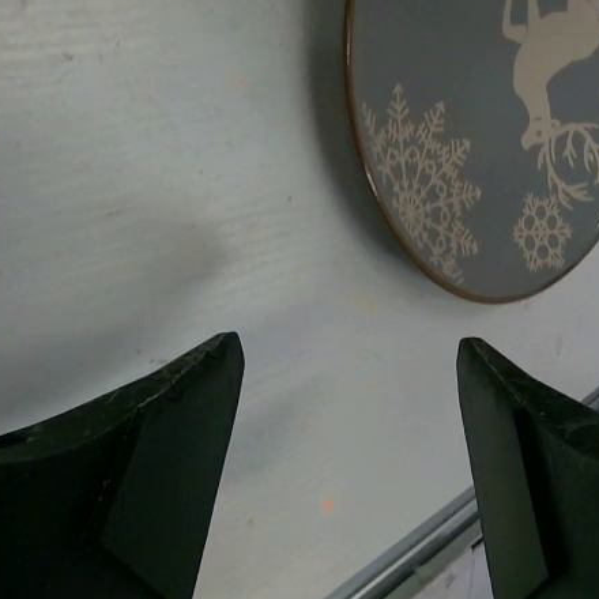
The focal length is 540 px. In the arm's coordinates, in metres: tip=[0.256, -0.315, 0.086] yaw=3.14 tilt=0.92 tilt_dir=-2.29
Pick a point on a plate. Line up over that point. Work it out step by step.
Plate: at (503, 75)
Where the gripper would land: (239, 301)
Error right in the picture: about 0.129 m
Error up in the picture: about 0.087 m
Picture right, in the arm's axes = (cos(yaw), sin(yaw)) = (cos(3.14), sin(3.14)) = (-1.000, 0.002)
Picture up, in the arm's axes = (-sin(yaw), cos(yaw)) = (-0.002, -1.000)
Move = error right * picture right + error up * picture up = 0.129 * (-1.000, 0.002) + 0.087 * (-0.002, -1.000) = (-0.129, -0.087) m
Target = tip + move = (0.256, -0.315) + (-0.129, -0.087) = (0.127, -0.402) m
Length of the move = sqrt((-0.129)^2 + (-0.087)^2) = 0.156 m
Lined up before the move (within 0.02 m)? 0.156 >= 0.02, so no
